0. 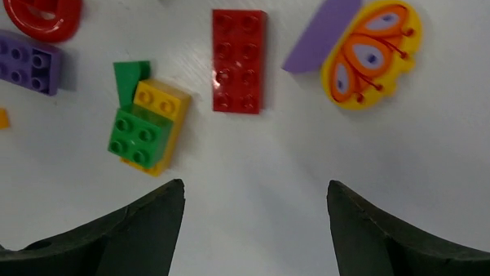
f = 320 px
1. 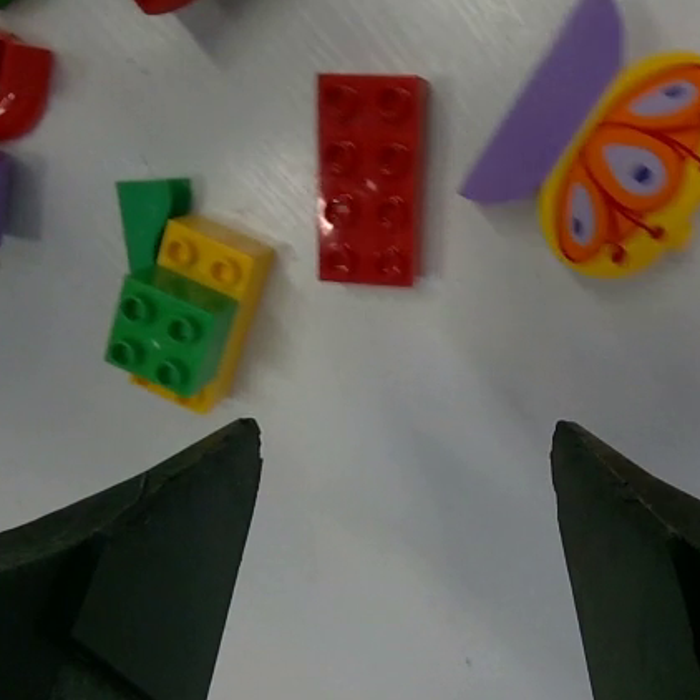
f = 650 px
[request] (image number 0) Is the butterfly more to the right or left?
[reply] right
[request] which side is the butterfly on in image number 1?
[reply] right
